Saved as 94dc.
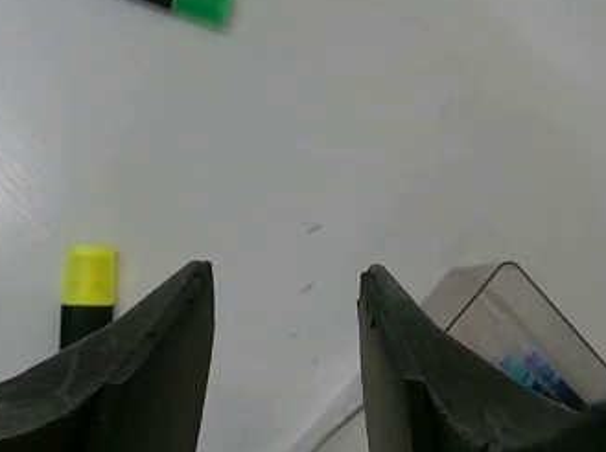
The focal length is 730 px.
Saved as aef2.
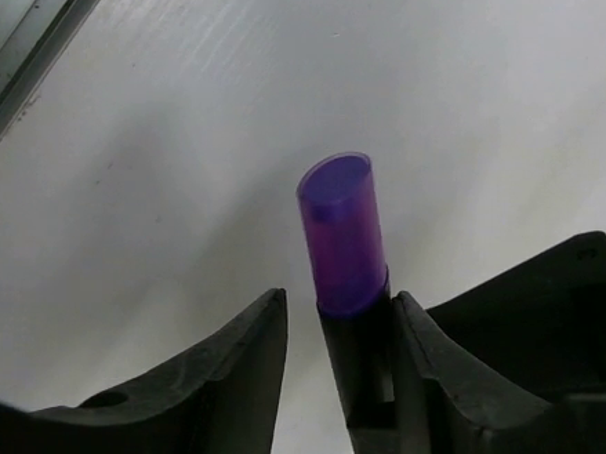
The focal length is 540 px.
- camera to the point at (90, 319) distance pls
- 227 millimetres
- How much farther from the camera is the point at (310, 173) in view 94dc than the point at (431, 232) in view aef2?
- 153 millimetres
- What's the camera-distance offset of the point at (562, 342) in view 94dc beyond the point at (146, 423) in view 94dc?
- 388 millimetres
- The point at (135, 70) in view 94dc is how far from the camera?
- 423 millimetres
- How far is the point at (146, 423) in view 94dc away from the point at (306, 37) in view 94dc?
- 391 millimetres
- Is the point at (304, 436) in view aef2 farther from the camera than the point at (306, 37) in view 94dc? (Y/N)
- N
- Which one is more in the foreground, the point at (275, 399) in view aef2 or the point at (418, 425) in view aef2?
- The point at (418, 425) in view aef2
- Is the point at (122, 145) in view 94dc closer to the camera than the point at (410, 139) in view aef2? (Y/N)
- N
